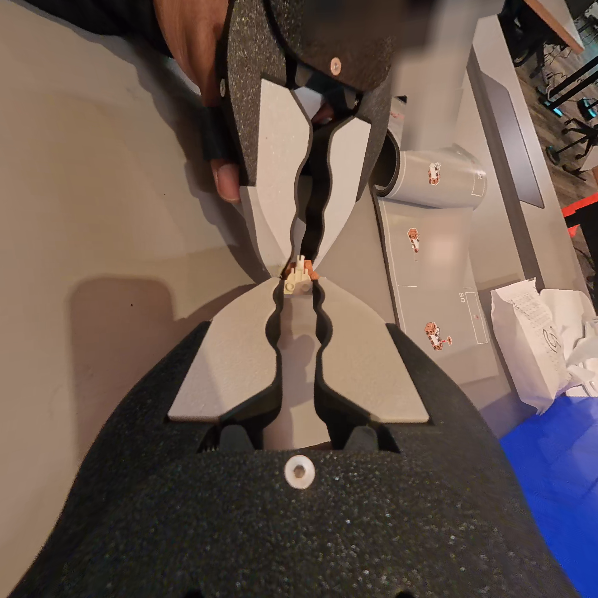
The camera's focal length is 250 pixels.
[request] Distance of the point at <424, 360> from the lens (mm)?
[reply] Roughly 80 mm.
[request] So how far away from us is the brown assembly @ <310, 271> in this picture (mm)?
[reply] Roughly 151 mm.
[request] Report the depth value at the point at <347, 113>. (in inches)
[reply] Roughly 5.3 in.
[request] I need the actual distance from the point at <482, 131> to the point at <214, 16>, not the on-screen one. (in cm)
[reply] Roughly 44.6 cm.
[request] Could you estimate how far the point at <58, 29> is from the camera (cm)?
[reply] Roughly 16.0 cm.
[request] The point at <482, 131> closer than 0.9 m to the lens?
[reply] Yes.
